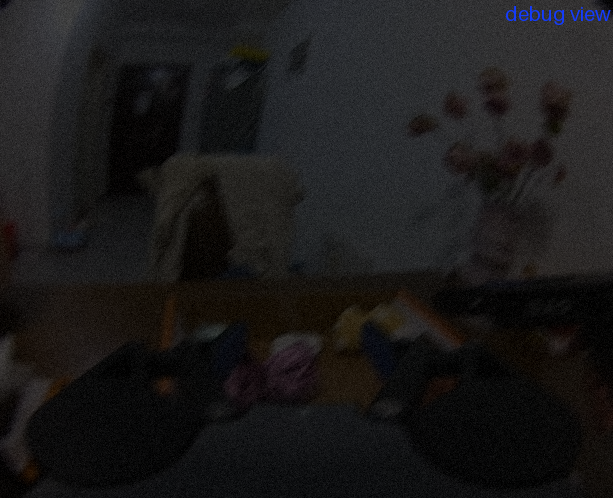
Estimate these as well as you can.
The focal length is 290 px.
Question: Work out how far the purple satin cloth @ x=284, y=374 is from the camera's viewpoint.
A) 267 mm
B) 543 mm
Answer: A) 267 mm

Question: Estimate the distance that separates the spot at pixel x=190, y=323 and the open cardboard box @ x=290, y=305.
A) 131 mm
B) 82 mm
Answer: A) 131 mm

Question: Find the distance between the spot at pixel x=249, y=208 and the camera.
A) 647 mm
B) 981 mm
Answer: B) 981 mm

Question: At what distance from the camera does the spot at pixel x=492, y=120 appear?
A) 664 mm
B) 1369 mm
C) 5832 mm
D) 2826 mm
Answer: A) 664 mm

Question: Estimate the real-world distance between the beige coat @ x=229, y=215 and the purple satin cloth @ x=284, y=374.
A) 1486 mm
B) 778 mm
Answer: B) 778 mm

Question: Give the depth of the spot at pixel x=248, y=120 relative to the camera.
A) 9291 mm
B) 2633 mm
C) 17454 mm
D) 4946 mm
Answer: B) 2633 mm

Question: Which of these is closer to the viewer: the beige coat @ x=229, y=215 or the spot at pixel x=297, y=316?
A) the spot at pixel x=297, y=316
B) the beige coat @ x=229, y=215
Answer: A) the spot at pixel x=297, y=316

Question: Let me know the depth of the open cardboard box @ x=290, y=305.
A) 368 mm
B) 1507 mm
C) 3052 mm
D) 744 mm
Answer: A) 368 mm

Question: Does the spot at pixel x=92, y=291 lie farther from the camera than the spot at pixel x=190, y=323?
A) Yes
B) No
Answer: A) Yes

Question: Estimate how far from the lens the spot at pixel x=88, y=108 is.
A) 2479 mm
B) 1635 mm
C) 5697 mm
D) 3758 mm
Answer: A) 2479 mm

